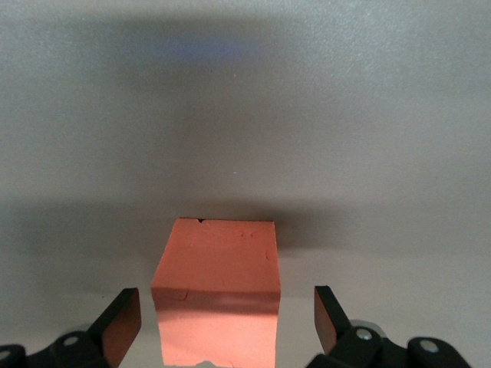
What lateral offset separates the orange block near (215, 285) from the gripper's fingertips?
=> Left by 0.5 cm.
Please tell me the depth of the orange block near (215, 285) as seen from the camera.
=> 15.0 cm.
